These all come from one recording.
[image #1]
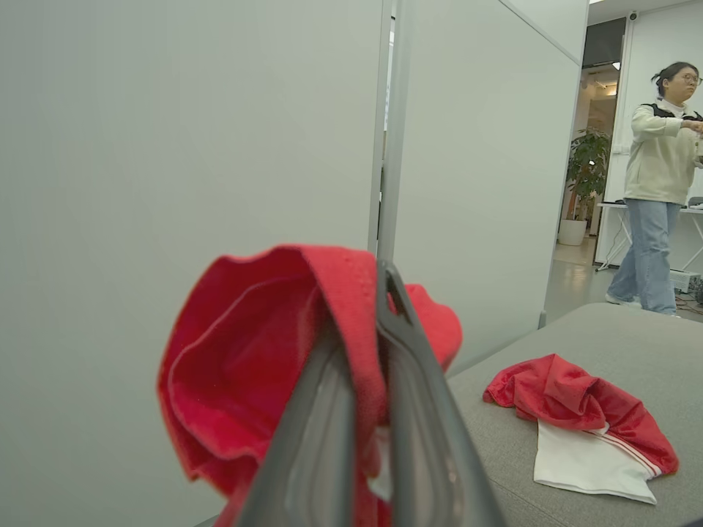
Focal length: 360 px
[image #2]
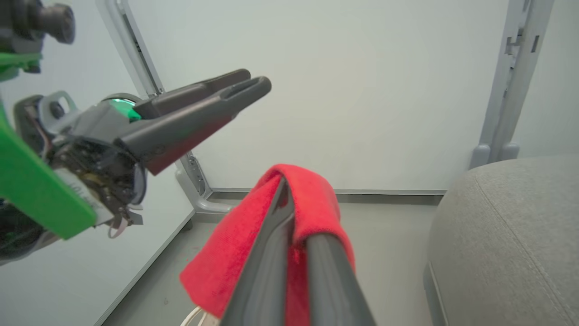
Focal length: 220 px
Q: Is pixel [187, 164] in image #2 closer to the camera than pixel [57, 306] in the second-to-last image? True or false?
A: false
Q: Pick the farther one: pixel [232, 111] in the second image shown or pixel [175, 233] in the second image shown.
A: pixel [175, 233] in the second image shown
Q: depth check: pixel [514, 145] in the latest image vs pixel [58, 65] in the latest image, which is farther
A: pixel [514, 145] in the latest image
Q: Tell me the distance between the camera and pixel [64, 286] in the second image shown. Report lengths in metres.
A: 0.460 meters
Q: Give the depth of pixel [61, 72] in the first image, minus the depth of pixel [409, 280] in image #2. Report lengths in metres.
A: -0.151 meters
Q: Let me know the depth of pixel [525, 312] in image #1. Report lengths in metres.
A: 1.368 meters
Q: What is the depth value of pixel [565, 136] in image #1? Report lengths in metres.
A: 1.289 meters
